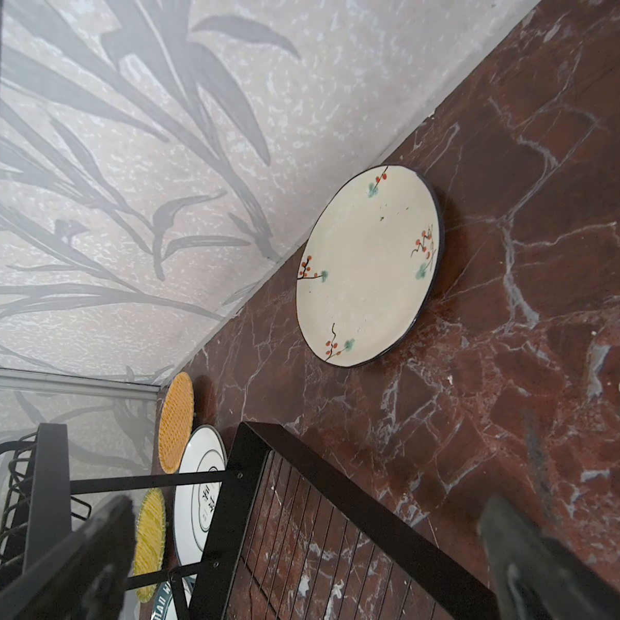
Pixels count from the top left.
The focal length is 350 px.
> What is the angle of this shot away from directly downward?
about 54 deg
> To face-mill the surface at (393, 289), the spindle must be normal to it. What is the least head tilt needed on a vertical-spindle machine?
about 5 deg
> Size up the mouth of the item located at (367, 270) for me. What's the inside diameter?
about 7.1in
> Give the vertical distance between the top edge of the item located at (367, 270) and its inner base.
about 0.5in
